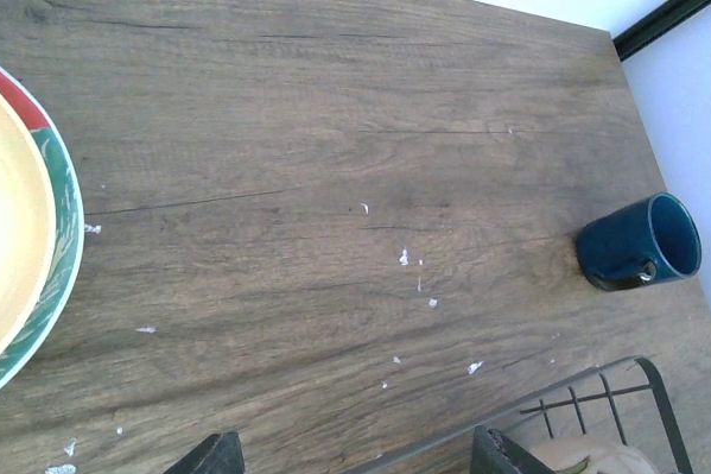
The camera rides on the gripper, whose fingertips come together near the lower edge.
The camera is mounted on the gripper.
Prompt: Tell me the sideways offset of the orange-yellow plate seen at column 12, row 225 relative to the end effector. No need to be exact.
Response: Roughly 17 cm to the left.

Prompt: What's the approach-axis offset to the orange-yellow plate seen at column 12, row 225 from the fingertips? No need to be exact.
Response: The orange-yellow plate seen at column 12, row 225: 15 cm.

